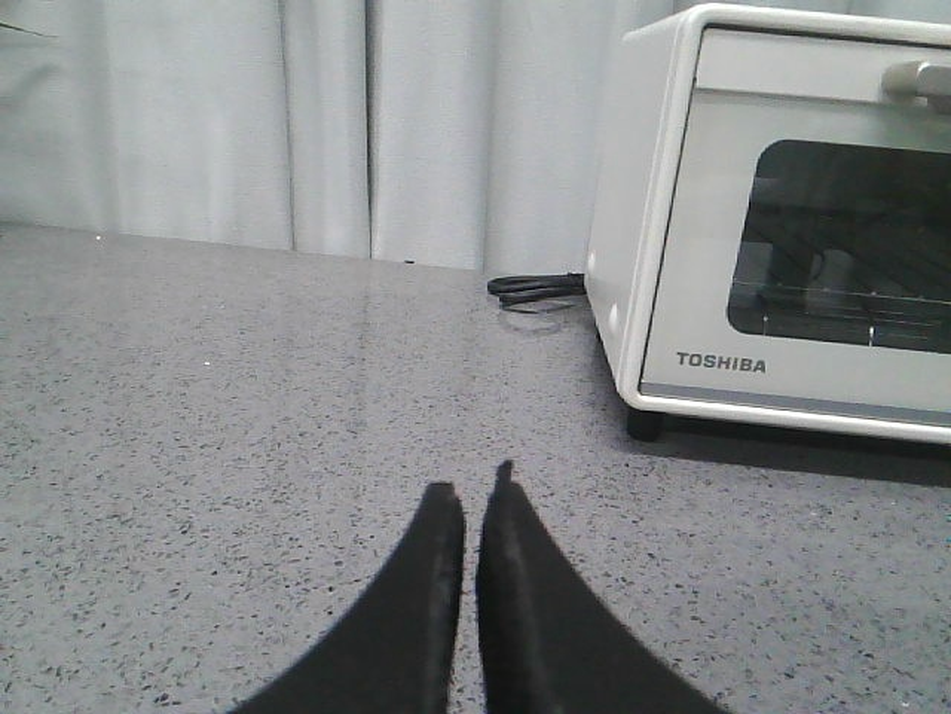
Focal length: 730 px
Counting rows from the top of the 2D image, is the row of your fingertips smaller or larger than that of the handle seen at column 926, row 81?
The row number is larger for the fingertips.

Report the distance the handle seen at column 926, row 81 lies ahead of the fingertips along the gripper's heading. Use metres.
Approx. 0.200 m.

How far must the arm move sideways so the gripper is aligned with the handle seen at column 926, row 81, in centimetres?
From here, 17.6 cm right.

